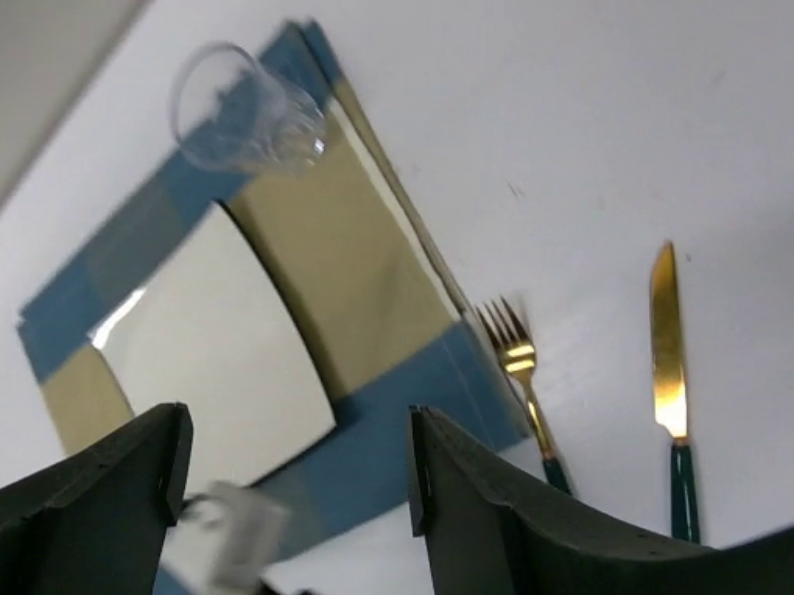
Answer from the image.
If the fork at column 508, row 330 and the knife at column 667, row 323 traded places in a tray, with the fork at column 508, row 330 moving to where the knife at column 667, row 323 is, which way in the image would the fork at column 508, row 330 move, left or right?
right
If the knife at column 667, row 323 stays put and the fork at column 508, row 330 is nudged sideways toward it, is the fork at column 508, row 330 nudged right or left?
right
